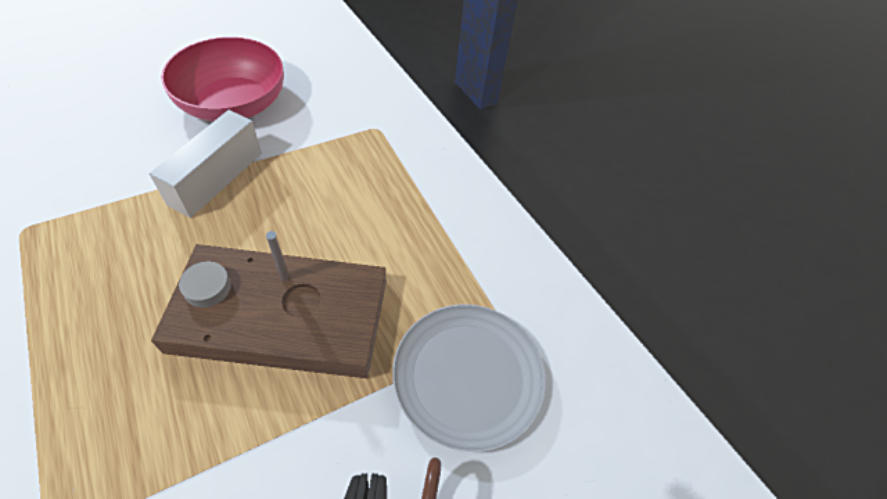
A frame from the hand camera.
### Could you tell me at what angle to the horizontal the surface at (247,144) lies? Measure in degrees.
90 deg

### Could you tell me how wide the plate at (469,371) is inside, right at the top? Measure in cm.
13.3 centimeters

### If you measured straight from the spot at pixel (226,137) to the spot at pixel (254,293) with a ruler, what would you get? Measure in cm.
18.5 centimeters

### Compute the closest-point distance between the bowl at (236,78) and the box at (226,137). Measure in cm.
1.5 centimeters

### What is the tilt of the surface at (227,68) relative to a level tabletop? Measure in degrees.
35 deg

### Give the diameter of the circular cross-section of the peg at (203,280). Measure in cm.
4.0 centimeters

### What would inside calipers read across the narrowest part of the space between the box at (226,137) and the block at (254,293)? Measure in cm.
5.8 centimeters

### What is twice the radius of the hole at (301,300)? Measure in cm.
3.5 centimeters

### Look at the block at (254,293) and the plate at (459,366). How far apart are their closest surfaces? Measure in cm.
2.1 centimeters

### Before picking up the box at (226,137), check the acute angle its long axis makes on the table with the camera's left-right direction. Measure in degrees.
62 deg

